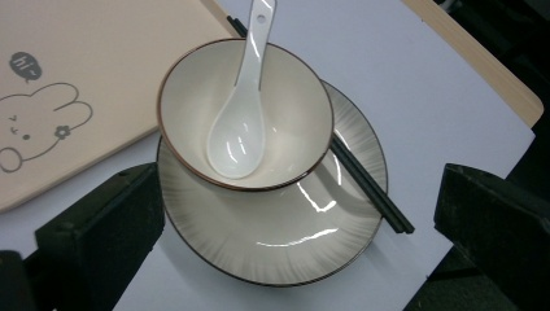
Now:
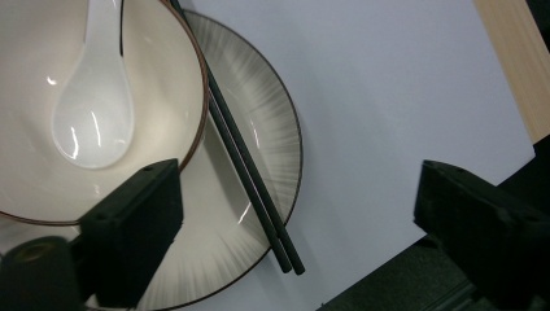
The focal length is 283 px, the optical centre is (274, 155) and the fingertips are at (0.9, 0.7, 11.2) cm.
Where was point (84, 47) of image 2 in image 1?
[235, 89]
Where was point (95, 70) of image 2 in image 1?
[239, 105]
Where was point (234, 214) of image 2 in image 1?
[340, 206]
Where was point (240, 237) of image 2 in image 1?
[352, 221]
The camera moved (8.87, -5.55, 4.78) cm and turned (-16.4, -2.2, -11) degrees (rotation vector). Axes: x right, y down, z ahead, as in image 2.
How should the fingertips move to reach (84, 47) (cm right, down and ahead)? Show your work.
In image 1: (235, 89)
Lens distortion: small
Corrected for the turn = (235, 89) rotated by (16.4, 2.2, 11) degrees = (265, -11)
Disparity in x = 265 - 84 = 181 px
Pixels from centre = 265 - 274 = -9 px
Depth = (focal length × move right - pixels from centre × move ahead) / disparity = (283 × 8.87 - (-9) × 4.78) / 181 = (2510.21 - (-43.02)) / 181 = 2553.23 / 181 = 14.1 cm
Right of the camera = (x - centre x) × depth / focal length = (84 - 274) × 14.1 / 283 = -9.5 cm
Down from the camera = (y - centre y) × depth / focal length = (47 - 155) × 14.1 / 283 = -5.4 cm
From the fingertips = (right, down, depth) - fingertips = (-9.5, -5.4, 14.1) - (0.9, 0.7, 11.2) = (-10.4, -6.1, 2.9) cm
Between the fingers? no
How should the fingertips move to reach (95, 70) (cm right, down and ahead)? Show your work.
In image 1: (239, 105)
Lens distortion: small
Corrected for the turn = (239, 105) rotated by (16.4, 2.2, 11) degrees = (266, 10)
Disparity in x = 266 - 95 = 171 px
Pixels from centre = 266 - 274 = -8 px
Depth = (focal length × move right - pixels from centre × move ahead) / disparity = (283 × 8.87 - (-8) × 4.78) / 171 = (2510.21 - (-38.24)) / 171 = 2548.45 / 171 = 14.9 cm
Right of the camera = (x - centre x) × depth / focal length = (95 - 274) × 14.9 / 283 = -9.4 cm
Down from the camera = (y - centre y) × depth / focal length = (70 - 155) × 14.9 / 283 = -4.5 cm
From the fingertips = (right, down, depth) - fingertips = (-9.4, -4.5, 14.9) - (0.9, 0.7, 11.2) = (-10.3, -5.2, 3.7) cm
Between the fingers? no
